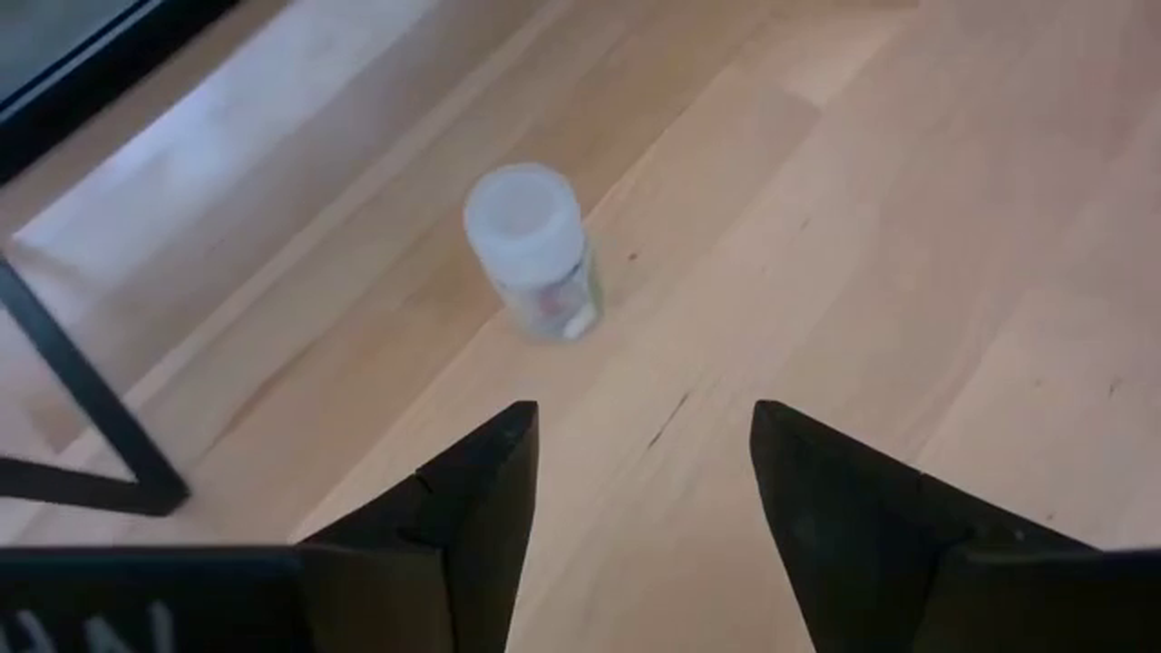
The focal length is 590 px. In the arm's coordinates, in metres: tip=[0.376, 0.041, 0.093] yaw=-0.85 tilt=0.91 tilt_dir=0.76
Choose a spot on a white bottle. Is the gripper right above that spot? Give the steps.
White bottle: pixel (521, 211)
Where the gripper would land: (630, 545)
Offset right in the image ~ -0.029 m
Offset up in the image ~ 0.075 m
Image right, in the arm's axes = (cos(yaw), sin(yaw)) = (cos(-0.85), sin(-0.85)) = (0.660, -0.751)
Image up, in the arm's axes = (-sin(yaw), cos(yaw)) = (0.751, 0.660)
Move = offset right * image right + offset up * image up = -0.029 * (0.660, -0.751) + 0.075 * (0.751, 0.660) = (0.037, 0.071) m
Target = tip + move = (0.376, 0.041) + (0.037, 0.071) = (0.413, 0.112) m
Distance to move = sqrt(0.037**2 + 0.071**2) = 0.080 m
Lined up (within 0.02 m)? 0.080 >= 0.02, so no
